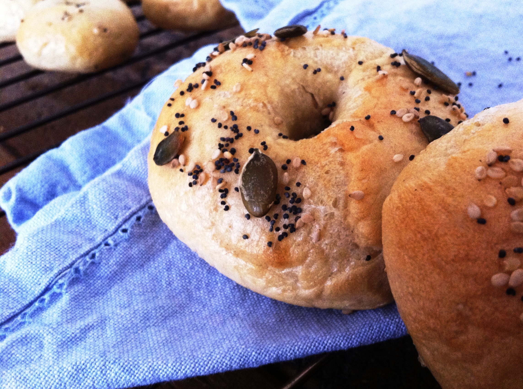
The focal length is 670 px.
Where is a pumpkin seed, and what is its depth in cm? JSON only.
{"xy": [258, 183], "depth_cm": 13.6}
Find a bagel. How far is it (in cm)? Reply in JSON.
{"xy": [292, 162], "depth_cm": 14.0}
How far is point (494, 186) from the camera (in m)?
0.12
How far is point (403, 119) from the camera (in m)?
0.14
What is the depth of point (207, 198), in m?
0.14
